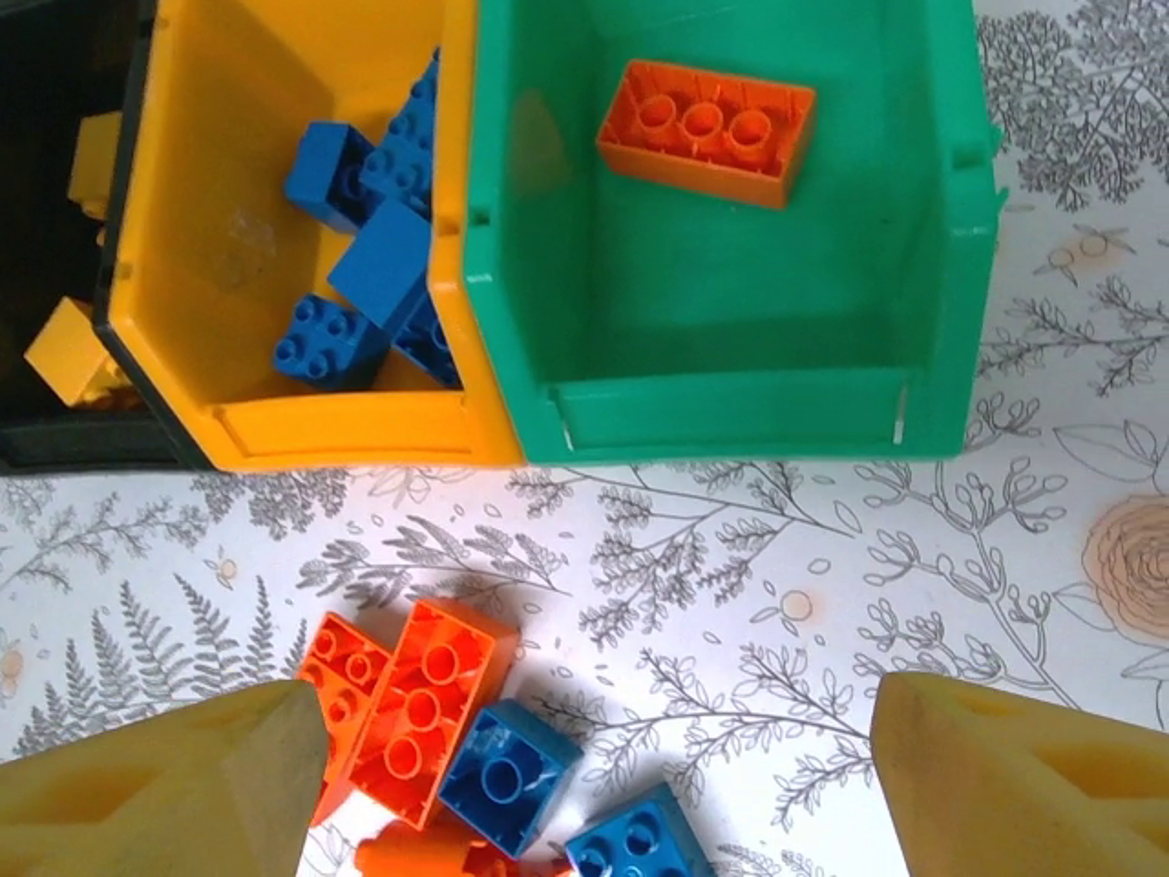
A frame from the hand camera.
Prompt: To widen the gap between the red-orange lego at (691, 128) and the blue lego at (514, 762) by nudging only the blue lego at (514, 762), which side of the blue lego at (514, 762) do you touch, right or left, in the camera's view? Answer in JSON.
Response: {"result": "right"}

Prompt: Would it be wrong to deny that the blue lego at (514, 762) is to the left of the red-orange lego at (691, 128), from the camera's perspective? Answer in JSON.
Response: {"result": "yes"}

